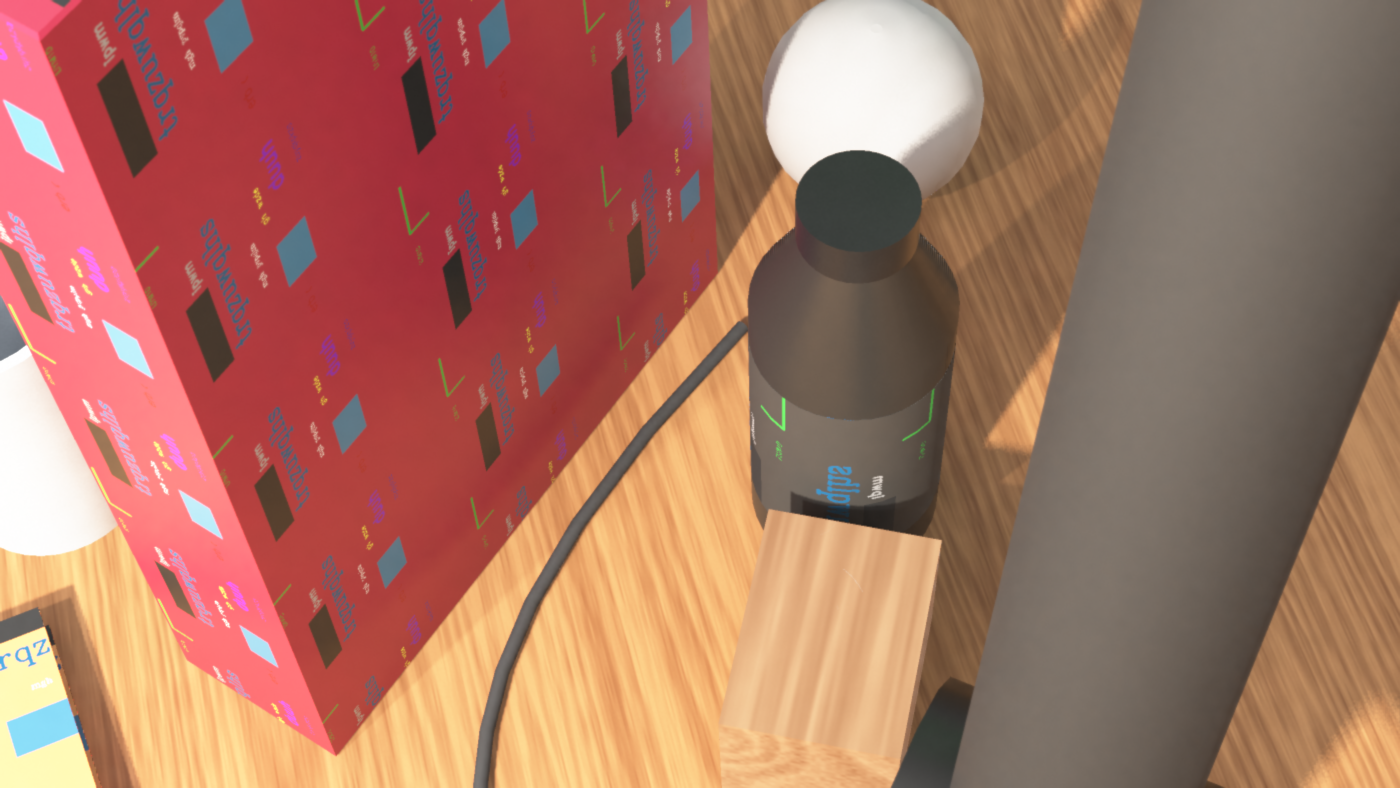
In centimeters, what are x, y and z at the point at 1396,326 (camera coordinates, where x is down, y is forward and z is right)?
(-2.0, 69.0, 20.8)

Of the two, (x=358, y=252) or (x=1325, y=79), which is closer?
(x=1325, y=79)

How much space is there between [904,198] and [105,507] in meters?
0.254

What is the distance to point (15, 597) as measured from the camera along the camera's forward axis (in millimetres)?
656

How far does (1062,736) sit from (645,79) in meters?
0.257

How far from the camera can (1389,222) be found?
0.295 m

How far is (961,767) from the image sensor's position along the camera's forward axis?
42.8 cm

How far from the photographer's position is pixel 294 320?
1.614ft

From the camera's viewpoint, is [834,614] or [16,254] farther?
[834,614]

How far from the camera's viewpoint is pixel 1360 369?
323 millimetres

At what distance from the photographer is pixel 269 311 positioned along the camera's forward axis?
0.481 metres

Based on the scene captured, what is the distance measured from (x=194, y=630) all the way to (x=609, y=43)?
192 mm

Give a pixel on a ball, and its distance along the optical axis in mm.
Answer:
(874, 89), 665 mm

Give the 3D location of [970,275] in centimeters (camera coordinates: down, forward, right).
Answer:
(-3.6, 70.4, 8.2)

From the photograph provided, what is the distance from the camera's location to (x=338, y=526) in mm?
559

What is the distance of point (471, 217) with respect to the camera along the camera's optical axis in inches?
21.32

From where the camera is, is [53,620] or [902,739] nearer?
[902,739]

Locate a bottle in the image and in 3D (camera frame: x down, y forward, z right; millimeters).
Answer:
[851,352], at (-10, 564, 37)

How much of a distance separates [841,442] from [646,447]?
0.099 m
